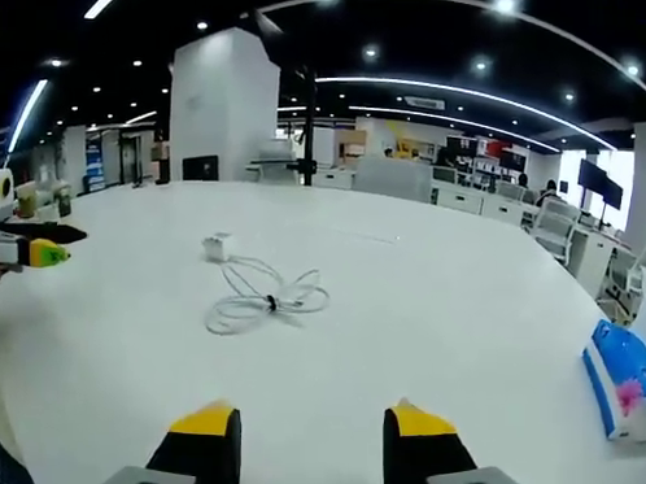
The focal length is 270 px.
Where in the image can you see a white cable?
(266,299)

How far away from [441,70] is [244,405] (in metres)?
5.23

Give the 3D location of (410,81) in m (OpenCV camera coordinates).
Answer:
(1.653, -3.068, 4.330)

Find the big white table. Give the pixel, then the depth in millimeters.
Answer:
[474, 296], 327 millimeters

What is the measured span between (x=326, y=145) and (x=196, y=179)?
57.00 inches

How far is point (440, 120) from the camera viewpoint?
5.31 metres

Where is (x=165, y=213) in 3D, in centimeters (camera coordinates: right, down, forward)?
(-43.9, -9.1, 67.7)

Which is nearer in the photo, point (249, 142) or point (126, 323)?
point (126, 323)

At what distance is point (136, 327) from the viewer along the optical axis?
0.21 m

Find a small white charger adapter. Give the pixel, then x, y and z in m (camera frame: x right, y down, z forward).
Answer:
(217, 247), at (-0.155, 0.005, 0.381)

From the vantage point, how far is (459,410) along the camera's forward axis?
154mm

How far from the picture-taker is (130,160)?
506.6 centimetres

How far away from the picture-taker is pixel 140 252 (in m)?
0.40

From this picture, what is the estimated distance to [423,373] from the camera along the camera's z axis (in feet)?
0.64

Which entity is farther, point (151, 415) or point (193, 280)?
point (193, 280)

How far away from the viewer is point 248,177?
9.845ft

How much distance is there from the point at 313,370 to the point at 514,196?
13.304 feet

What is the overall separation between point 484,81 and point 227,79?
4107 mm

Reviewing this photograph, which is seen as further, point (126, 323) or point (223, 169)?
point (223, 169)

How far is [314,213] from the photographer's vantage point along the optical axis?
71.1cm
